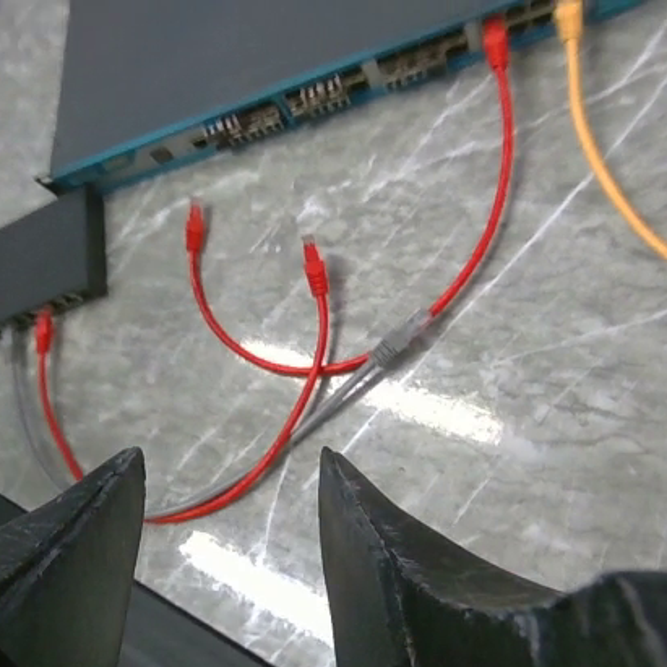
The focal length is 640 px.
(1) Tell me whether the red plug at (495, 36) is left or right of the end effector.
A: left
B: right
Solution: B
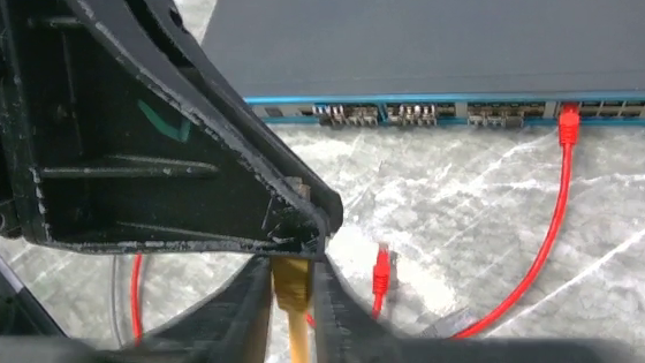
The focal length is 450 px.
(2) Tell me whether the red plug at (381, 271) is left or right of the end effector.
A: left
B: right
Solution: B
